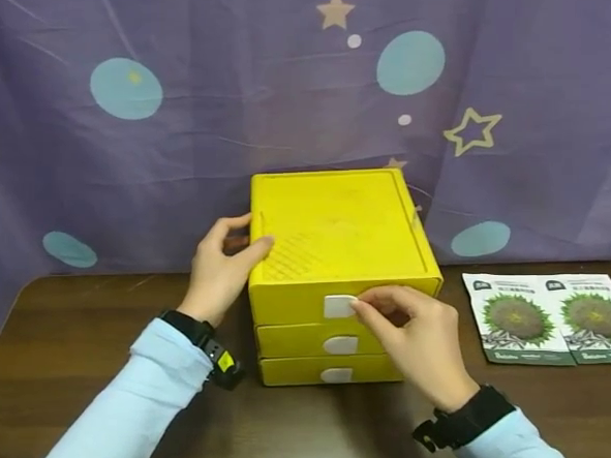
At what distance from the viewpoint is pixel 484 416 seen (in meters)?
0.382

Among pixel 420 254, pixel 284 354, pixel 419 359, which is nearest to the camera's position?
pixel 419 359

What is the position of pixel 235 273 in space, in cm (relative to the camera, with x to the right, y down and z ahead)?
(-6.8, 4.8, 46.7)

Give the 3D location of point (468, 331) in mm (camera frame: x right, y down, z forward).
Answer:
(227, 160, 681)

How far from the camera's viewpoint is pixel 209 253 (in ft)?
1.580

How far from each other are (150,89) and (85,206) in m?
0.243

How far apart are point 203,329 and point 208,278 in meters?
0.062

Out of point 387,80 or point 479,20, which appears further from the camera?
point 387,80

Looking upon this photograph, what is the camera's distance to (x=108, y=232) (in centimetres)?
69.9

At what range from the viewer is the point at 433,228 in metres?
0.719

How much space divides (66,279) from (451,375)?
616 millimetres

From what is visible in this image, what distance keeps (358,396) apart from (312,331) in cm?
14.2

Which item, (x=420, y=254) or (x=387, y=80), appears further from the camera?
(x=387, y=80)

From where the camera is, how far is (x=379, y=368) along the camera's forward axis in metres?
0.559

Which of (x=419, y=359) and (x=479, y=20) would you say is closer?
(x=419, y=359)

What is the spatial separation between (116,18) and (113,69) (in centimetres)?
5.3

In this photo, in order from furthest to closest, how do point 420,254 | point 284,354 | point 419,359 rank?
point 284,354 → point 420,254 → point 419,359

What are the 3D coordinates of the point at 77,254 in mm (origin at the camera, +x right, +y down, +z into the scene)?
(-352, 43, 728)

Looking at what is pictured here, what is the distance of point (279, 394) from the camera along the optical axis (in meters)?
0.597

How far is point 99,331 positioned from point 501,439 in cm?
54.4

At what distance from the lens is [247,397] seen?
1.937 ft

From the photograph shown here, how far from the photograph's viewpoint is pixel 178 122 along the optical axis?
21.88 inches

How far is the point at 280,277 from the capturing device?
47.5cm
